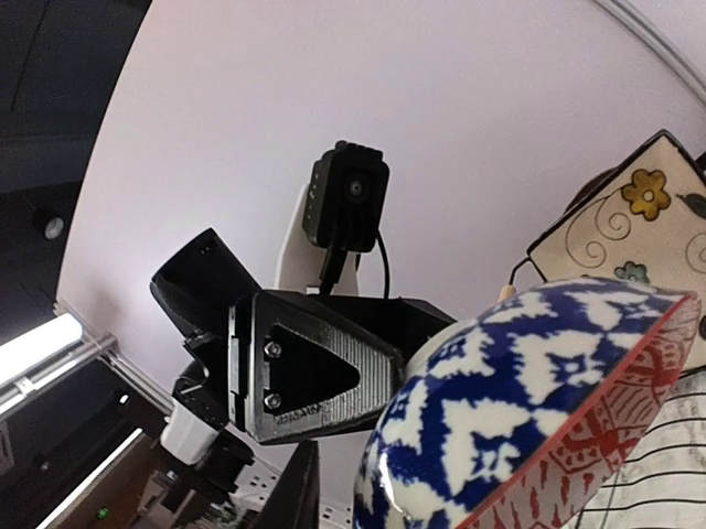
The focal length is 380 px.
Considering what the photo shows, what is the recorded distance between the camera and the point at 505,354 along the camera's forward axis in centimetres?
6.0

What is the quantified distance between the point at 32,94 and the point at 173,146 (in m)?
1.81

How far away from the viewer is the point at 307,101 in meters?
0.50

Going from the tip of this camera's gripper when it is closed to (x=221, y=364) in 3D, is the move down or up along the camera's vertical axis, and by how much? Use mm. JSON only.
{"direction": "down", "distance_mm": 24}

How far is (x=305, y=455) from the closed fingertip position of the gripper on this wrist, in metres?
0.01

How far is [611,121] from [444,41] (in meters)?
0.26

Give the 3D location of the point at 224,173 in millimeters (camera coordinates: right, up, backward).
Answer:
(-184, 136, -559)

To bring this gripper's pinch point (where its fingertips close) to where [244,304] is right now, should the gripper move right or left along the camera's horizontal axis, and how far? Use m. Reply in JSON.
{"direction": "left", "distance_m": 0.047}

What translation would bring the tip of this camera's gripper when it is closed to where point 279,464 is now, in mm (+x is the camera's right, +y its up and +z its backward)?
(-122, -330, -548)

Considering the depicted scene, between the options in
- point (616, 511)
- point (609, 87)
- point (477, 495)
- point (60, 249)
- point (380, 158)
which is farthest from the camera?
point (60, 249)

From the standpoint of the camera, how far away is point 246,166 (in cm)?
54.9

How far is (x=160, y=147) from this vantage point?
0.57 metres

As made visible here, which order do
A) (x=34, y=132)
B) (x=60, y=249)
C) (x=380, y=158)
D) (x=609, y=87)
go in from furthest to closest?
1. (x=60, y=249)
2. (x=34, y=132)
3. (x=609, y=87)
4. (x=380, y=158)

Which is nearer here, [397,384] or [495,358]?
[495,358]

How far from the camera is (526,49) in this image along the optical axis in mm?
419

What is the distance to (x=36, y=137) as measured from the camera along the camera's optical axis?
162.0cm

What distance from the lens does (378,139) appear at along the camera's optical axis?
49.2cm

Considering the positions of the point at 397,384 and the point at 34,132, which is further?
the point at 34,132

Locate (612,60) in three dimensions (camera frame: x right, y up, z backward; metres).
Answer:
(0.383, 0.287, -0.393)

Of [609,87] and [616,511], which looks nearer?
[616,511]

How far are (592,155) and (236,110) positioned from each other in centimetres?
52.2

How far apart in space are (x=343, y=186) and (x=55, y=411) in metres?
3.79

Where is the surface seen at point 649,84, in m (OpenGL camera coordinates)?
(0.447, 0.260, -0.389)

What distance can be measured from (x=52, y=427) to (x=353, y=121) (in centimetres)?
379.9

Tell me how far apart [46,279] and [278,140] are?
2597 mm

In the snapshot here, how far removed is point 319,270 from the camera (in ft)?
0.65

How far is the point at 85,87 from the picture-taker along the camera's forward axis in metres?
1.75
